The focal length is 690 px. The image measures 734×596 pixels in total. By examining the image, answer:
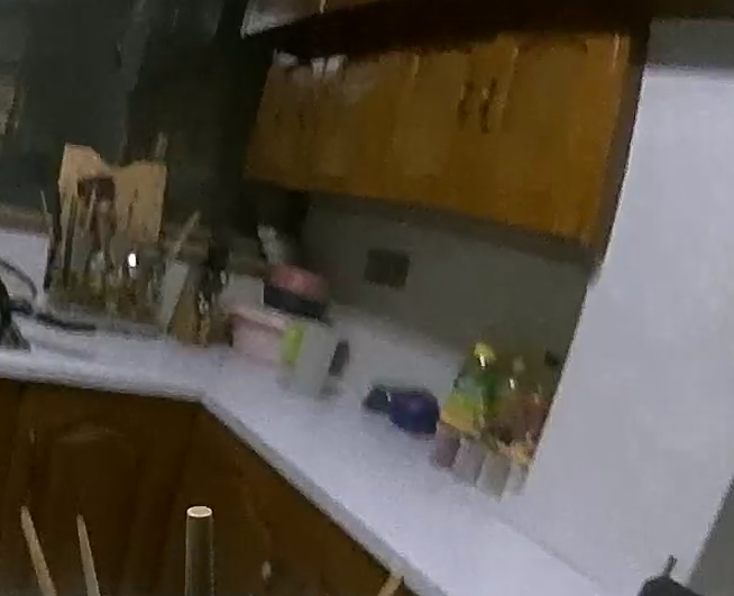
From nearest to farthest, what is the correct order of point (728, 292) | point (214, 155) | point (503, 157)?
1. point (728, 292)
2. point (503, 157)
3. point (214, 155)

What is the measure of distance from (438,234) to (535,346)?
15.73 inches

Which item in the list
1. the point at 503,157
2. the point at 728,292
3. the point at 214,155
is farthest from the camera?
the point at 214,155

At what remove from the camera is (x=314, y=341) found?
163.3 centimetres

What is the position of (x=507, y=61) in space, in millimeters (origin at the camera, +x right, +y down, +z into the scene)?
(285, -457, 1325)

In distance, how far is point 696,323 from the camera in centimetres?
96.7

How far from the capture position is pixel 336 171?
5.629 ft

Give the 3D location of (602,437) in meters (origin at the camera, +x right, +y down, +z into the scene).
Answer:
(0.369, 0.196, 1.061)

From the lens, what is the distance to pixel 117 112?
1717 mm

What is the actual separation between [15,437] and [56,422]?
2.96 inches

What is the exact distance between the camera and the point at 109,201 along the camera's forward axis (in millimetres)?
1601

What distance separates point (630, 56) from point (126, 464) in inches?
43.98

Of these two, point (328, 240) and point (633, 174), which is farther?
point (328, 240)

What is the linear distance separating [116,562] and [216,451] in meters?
0.272

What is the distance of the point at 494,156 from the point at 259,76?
0.867 m

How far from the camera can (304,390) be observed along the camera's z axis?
162.2 centimetres

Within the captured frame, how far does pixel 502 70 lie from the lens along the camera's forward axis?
1332 millimetres

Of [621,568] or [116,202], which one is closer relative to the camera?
[621,568]

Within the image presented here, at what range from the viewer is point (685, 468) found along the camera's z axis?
3.053 ft

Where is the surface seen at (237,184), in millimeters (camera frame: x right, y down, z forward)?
(-337, -310, 1914)

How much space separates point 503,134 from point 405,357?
0.628 metres

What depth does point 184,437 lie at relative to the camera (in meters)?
1.244

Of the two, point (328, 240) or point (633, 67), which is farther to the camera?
point (328, 240)
